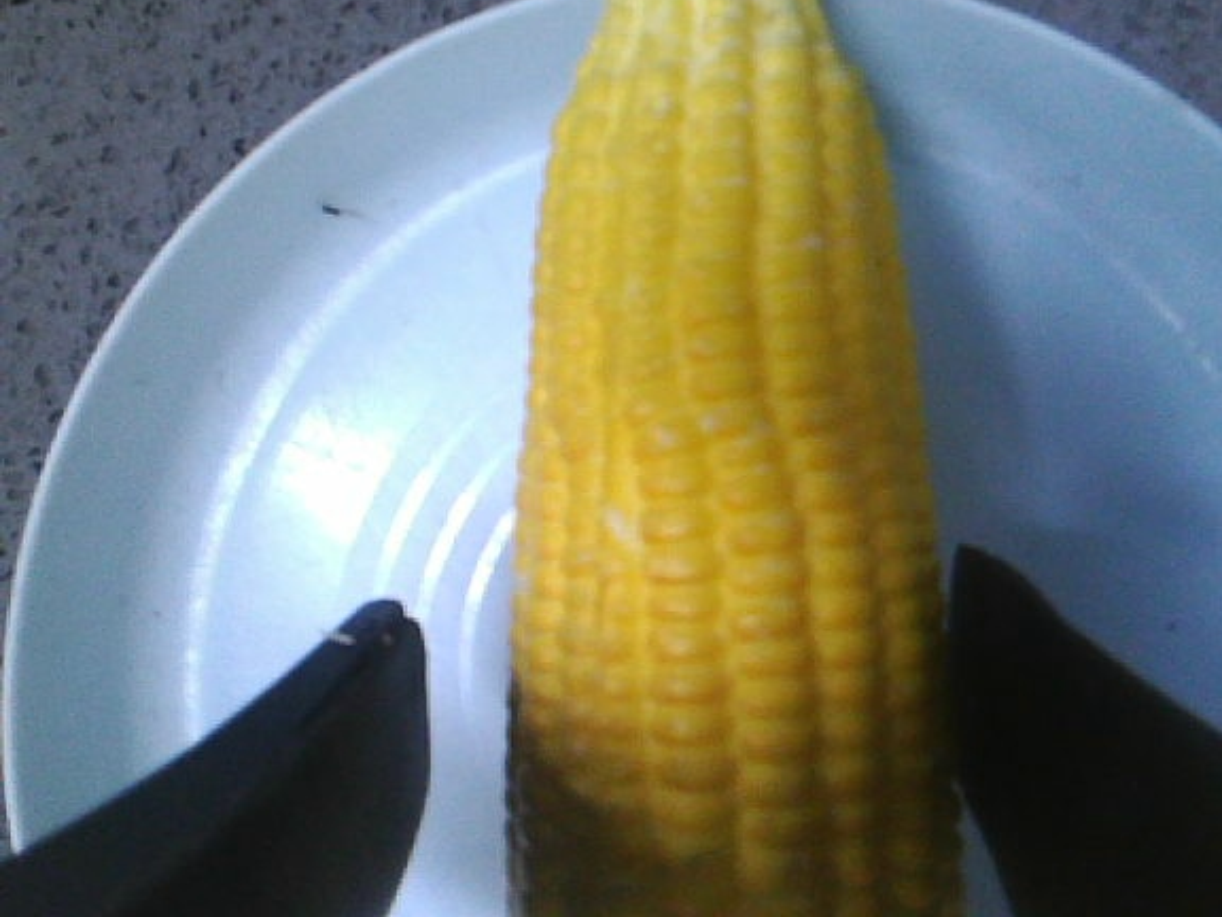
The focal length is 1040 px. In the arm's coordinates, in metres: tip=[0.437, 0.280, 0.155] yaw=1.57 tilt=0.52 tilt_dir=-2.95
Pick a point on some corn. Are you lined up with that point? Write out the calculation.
Corn: at (728, 748)
Spot straight below the gripper: (698, 669)
Error right in the picture ≈ 0.004 m
Error up in the picture ≈ -0.005 m
Picture right, in the arm's axes = (cos(yaw), sin(yaw)) = (cos(1.57), sin(1.57)) = (0.001, 1.000)
Picture up, in the arm's axes = (-sin(yaw), cos(yaw)) = (-1.000, 0.001)
Move = error right × picture right + error up × picture up = 0.004 × (0.001, 1.000) + (-0.005) × (-1.000, 0.001) = (0.005, 0.004) m
Goal = tip + move = (0.437, 0.280) + (0.005, 0.004) = (0.442, 0.284) m
Distance to move = √(0.005² + 0.004²) = 0.006 m
Lined up (within 0.02 m)? 0.006 < 0.02, so yes
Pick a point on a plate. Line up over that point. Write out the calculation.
Plate: at (285, 448)
Spot straight below the gripper: (698, 669)
Error right in the picture ≈ -0.062 m
Error up in the picture ≈ 0.029 m
Picture right, in the arm's axes = (cos(yaw), sin(yaw)) = (cos(1.57), sin(1.57)) = (0.001, 1.000)
Picture up, in the arm's axes = (-sin(yaw), cos(yaw)) = (-1.000, 0.001)
Move = error right × picture right + error up × picture up = -0.062 × (0.001, 1.000) + 0.029 × (-1.000, 0.001) = (-0.029, -0.062) m
Goal = tip + move = (0.437, 0.280) + (-0.029, -0.062) = (0.408, 0.218) m
Distance to move = √((-0.029)² + (-0.062)²) = 0.068 m
Lined up to begin with (within 0.02 m)? 0.068 ≥ 0.02, so no
